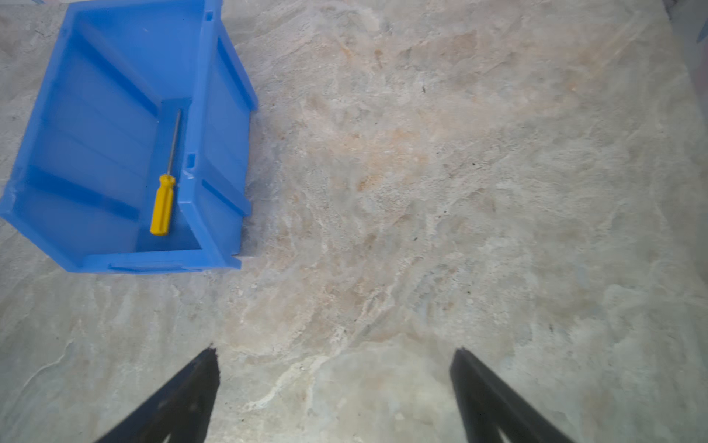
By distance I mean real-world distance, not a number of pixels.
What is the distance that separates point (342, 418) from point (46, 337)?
0.328 meters

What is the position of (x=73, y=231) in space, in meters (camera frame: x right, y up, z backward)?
(-0.235, -0.009, -0.219)

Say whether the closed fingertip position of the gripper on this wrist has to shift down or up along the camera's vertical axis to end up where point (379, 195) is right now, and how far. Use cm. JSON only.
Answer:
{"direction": "up", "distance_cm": 7.6}

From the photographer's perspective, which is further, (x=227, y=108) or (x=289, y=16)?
(x=289, y=16)

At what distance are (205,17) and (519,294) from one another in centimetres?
38.2

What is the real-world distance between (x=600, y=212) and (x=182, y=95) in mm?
501

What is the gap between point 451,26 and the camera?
0.337 metres

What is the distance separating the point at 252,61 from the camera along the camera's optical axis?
34.7 cm

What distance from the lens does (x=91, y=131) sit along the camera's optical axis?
240mm

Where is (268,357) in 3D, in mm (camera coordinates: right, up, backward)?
(-71, -127, -247)

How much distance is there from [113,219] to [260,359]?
20.4 centimetres

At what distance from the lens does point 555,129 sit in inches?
11.19

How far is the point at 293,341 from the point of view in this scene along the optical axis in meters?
0.249

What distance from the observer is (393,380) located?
0.764 ft

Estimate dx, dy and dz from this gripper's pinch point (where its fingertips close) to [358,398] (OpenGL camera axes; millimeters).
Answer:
(19, -105, -137)

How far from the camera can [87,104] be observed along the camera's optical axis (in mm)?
238

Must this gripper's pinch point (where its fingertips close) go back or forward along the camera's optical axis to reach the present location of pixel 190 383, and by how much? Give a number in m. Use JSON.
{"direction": "back", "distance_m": 0.019}

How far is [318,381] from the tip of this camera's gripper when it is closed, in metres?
0.173

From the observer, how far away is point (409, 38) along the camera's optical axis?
1.108 ft

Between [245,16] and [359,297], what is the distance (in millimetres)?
413

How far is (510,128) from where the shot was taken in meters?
0.289

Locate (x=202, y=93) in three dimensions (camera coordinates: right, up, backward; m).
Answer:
(-0.110, 0.095, -0.200)

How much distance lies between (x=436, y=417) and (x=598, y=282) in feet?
0.647

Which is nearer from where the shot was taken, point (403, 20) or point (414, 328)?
point (414, 328)
